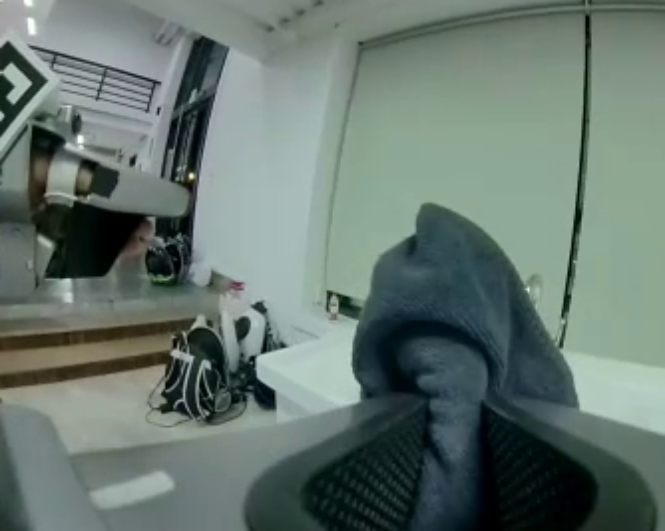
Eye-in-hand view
The range offset of the spot at pixel (456, 2) beyond the cloth at (443, 307) is 4.1 feet.
Between the spot at pixel (650, 315) and the spot at pixel (399, 116), the nearer to the camera turns out to be the spot at pixel (650, 315).
Between the spot at pixel (359, 227) and the spot at pixel (247, 295), the object deeper in the scene is the spot at pixel (247, 295).
A straight line from the cloth at (443, 307) to the spot at pixel (650, 315) would be 4.8 feet long.
The spot at pixel (421, 164) sits 5.5 feet from the camera.
